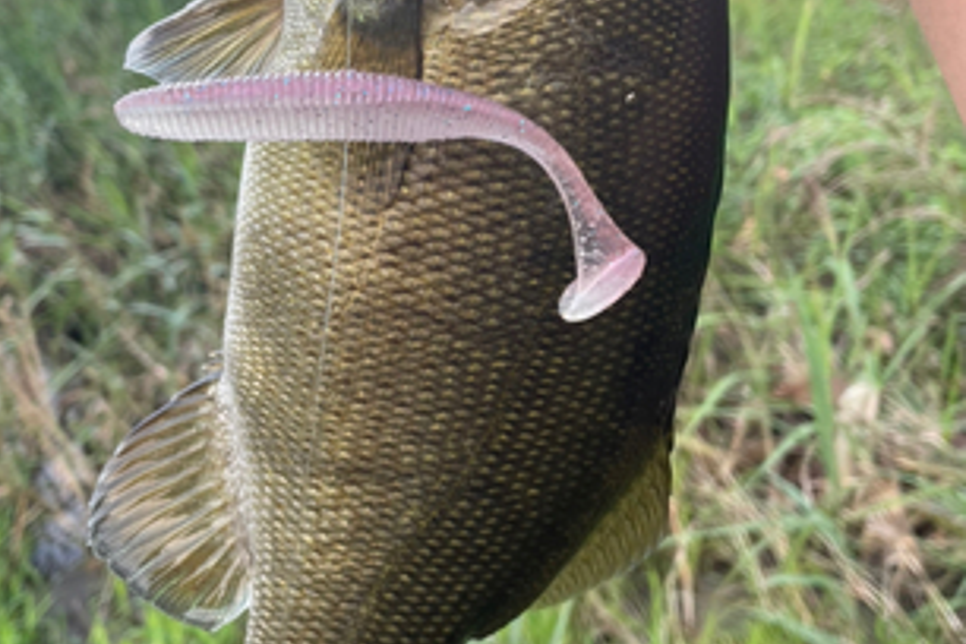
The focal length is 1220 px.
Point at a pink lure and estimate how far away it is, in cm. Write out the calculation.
Location: (393, 124)
Endpoints: (121, 99), (639, 250)
Apparent size = √((639 − 121)² + (250 − 99)²) = 540 px
Real size ≈ 10.5 cm
Depth = focal length × real size / apparent size = 1220 × 10.5 / 540 = 23.7 cm
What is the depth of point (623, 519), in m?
0.350
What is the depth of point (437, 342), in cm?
31.5
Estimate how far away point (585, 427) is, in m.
0.317
